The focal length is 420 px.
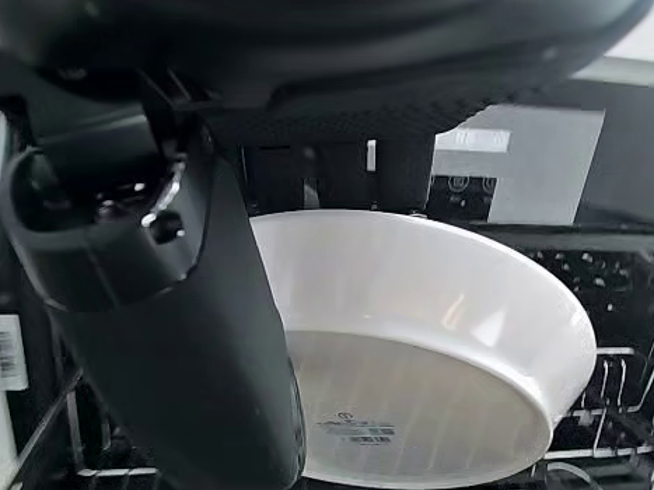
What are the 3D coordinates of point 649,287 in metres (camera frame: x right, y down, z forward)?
(0.249, 0.034, 0.354)

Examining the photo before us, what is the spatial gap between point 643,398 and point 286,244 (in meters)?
0.404

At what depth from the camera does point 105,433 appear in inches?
10.97

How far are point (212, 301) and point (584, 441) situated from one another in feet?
1.352

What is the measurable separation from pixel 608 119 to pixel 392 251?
0.850 ft

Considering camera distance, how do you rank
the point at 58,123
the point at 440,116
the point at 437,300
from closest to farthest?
the point at 58,123, the point at 440,116, the point at 437,300

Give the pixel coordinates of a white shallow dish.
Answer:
[430, 357]

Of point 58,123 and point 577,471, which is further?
point 577,471

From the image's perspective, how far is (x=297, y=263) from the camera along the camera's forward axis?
0.119 meters

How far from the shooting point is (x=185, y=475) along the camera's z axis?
0.081 meters

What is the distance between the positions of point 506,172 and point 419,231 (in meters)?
0.206

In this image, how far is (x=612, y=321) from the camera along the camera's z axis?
14.04 inches

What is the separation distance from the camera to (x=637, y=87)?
0.293 metres

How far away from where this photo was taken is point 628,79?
0.938 ft

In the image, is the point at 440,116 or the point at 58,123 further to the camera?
the point at 440,116

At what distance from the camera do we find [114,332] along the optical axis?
0.189 ft

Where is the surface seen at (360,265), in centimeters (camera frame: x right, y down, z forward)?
(0.9, 0.6, 11.9)

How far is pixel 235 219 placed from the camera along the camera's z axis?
70 millimetres
